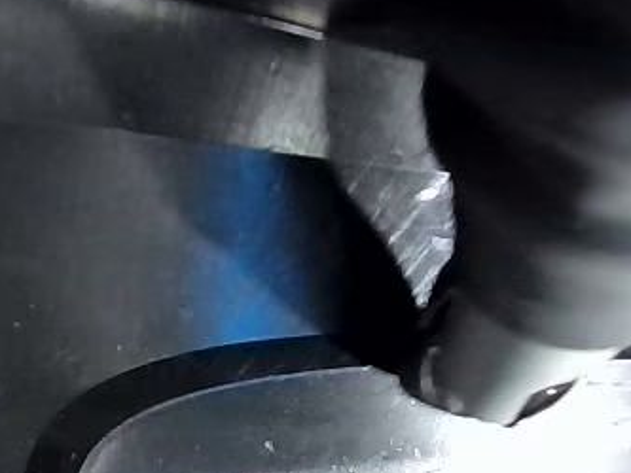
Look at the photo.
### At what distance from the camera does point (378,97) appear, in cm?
around 9.1 centimeters

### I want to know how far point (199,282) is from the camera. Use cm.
around 9.1 centimeters

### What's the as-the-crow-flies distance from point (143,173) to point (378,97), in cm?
around 3.7 centimeters

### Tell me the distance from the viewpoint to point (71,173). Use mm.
around 86 millimeters

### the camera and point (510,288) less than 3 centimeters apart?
no

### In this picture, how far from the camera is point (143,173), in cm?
around 8.7 centimeters

